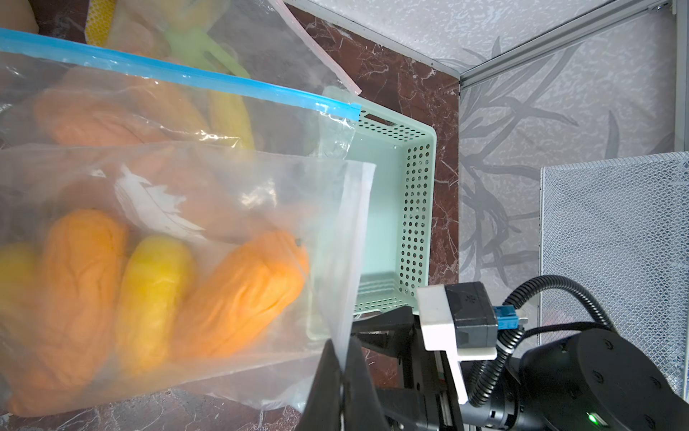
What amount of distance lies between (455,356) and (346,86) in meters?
0.33

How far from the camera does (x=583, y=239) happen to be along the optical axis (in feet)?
1.67

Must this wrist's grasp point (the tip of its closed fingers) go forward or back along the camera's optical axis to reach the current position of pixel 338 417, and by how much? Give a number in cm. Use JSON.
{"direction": "back", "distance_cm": 3.2}

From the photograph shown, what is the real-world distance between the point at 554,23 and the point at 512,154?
10.16 inches

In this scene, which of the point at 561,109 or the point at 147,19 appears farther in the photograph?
the point at 561,109

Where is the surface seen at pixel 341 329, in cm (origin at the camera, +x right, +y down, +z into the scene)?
(-0.1, 3.7, 8.3)

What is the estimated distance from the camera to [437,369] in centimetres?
19.7

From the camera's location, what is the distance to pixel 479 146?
0.69 metres

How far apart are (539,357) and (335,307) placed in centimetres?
19.2

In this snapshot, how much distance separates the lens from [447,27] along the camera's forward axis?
51.4 cm

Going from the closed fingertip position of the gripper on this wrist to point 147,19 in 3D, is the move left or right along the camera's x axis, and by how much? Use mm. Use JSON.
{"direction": "left", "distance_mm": 227}

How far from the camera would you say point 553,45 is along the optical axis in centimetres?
53.0

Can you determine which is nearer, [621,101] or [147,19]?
[147,19]

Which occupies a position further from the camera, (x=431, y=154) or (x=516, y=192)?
(x=516, y=192)

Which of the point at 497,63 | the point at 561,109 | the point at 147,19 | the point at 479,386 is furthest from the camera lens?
the point at 497,63

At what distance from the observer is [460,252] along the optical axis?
2.449 ft

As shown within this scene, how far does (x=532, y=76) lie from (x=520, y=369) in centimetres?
65.4

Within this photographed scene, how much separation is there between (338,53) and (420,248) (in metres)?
0.38

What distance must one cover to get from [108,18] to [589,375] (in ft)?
1.73

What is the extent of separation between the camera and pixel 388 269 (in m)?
0.51

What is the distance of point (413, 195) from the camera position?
489 mm

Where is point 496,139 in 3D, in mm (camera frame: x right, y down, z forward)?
(414, -190, 652)

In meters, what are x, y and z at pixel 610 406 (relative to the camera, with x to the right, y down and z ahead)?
(0.155, 0.104, 0.139)

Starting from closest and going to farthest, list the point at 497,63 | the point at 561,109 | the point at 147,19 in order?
the point at 147,19 → the point at 561,109 → the point at 497,63

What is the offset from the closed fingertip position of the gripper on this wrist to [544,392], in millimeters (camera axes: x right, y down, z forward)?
(145, 69, 78)

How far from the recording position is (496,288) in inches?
26.26

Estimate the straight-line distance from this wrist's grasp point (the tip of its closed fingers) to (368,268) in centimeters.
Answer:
39.8
